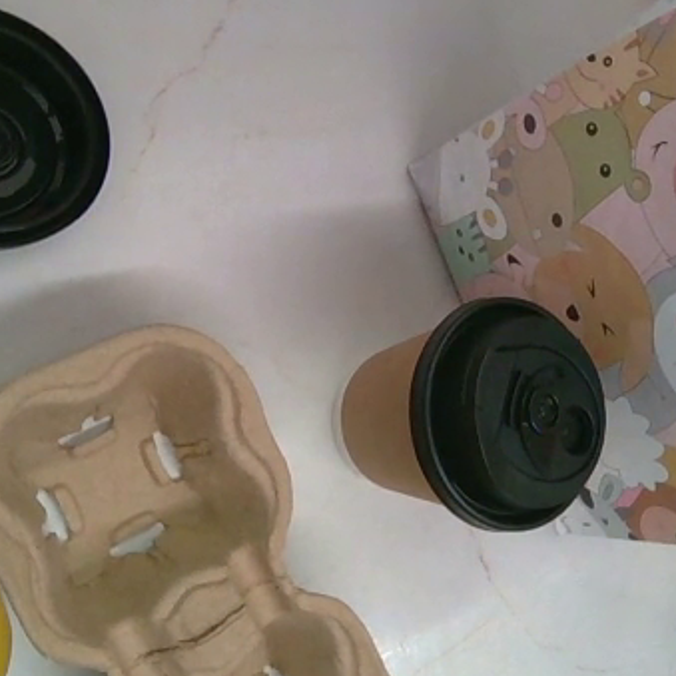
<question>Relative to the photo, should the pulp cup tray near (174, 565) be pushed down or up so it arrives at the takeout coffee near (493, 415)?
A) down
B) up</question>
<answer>B</answer>
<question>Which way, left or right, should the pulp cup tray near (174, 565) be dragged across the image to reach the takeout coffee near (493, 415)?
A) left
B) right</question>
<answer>B</answer>
